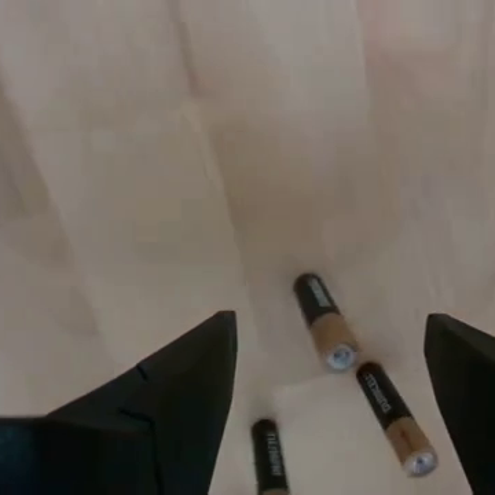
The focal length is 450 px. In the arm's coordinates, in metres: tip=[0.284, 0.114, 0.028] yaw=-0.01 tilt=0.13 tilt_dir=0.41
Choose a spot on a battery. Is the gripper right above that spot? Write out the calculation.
Battery: at (337, 345)
Going straight down, the gripper lands at: (335, 325)
Gap right in the image ≈ -0.001 m
Gap up in the image ≈ -0.003 m
Image right, in the arm's axes = (cos(yaw), sin(yaw)) = (cos(-0.01), sin(-0.01)) = (1.000, -0.010)
Image up, in the arm's axes = (-sin(yaw), cos(yaw)) = (0.010, 1.000)
Move = gap right × image right + gap up × image up = -0.001 × (1.000, -0.010) + (-0.003) × (0.010, 1.000) = (-0.001, -0.003) m
Goal = tip + move = (0.284, 0.114) + (-0.001, -0.003) = (0.283, 0.111) m
Length of the move = √((-0.001)² + (-0.003)²) = 0.003 m
Lined up (within 0.02 m)? 0.003 < 0.02, so yes
